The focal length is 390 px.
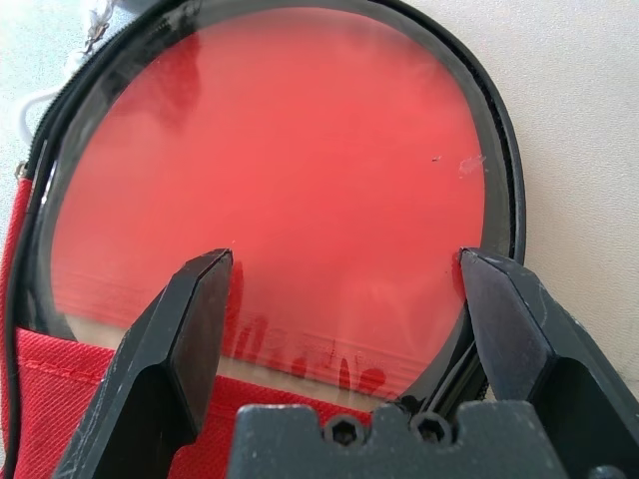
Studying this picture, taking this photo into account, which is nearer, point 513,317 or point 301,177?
point 513,317

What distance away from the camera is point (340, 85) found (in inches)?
6.41

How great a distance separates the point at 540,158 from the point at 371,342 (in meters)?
0.091

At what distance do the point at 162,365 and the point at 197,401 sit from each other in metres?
0.018

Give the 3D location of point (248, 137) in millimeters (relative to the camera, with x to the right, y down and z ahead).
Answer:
(-27, -41, 157)

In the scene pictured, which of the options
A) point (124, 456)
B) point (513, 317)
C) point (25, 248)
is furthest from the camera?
point (25, 248)

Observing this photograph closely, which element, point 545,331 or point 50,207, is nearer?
point 545,331

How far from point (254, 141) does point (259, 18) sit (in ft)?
0.187

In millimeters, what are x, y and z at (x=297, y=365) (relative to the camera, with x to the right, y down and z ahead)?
(-6, 41, 127)

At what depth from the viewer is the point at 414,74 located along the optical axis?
16.4 cm

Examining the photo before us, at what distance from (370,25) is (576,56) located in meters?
0.084

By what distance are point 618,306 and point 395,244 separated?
71 millimetres

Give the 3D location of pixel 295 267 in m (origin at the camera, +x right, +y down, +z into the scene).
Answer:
(-0.007, 0.010, 0.140)

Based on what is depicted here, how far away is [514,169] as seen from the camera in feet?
0.462

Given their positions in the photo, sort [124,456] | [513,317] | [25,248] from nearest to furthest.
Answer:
[124,456]
[513,317]
[25,248]

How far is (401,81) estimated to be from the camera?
0.535 ft

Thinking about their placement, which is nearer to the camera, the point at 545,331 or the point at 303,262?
the point at 545,331

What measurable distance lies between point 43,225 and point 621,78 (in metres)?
0.227

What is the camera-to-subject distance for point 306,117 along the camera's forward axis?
0.160 meters

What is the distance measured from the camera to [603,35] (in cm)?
15.9

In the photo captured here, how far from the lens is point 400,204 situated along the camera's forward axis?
0.480ft

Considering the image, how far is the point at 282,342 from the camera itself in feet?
0.426

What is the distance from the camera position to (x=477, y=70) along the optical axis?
0.163m
